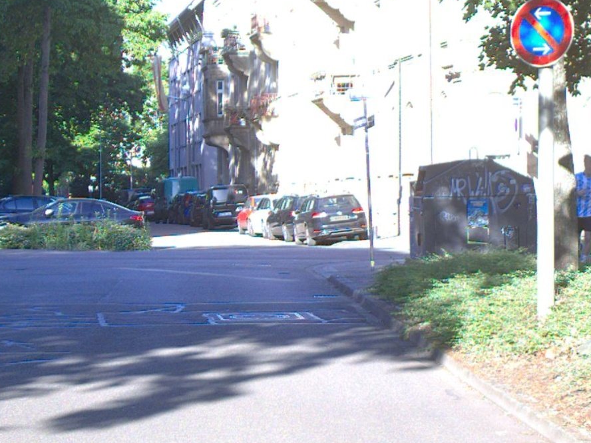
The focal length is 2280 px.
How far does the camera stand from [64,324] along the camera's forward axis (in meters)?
26.1

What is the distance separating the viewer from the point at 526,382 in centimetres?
1744

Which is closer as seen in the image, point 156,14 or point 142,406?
point 142,406

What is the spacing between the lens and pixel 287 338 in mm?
23848

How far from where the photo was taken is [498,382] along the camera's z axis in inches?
698

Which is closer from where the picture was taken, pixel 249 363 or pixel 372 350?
pixel 249 363

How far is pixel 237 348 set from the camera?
22.4 metres

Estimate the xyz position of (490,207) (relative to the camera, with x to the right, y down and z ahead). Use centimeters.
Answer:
(275, -20, 3230)

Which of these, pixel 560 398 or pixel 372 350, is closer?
pixel 560 398

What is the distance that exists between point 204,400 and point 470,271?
1045 centimetres

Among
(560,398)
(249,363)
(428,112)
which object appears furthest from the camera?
(428,112)

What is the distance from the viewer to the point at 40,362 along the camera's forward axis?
2057cm

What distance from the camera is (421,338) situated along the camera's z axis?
2354 centimetres

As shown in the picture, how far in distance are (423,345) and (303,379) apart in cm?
397

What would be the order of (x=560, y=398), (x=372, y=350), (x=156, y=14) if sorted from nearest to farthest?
(x=560, y=398), (x=372, y=350), (x=156, y=14)

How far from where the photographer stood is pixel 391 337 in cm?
2405

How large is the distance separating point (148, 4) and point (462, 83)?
18.4 meters

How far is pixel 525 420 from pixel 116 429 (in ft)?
9.65

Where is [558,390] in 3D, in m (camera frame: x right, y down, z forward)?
(1.90, 1.21, 16.59)

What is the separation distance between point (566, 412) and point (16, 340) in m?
9.81

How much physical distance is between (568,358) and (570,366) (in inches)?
11.6

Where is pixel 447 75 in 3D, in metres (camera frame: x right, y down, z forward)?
(4.34, -4.14, 65.28)

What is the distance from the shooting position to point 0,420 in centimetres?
1524
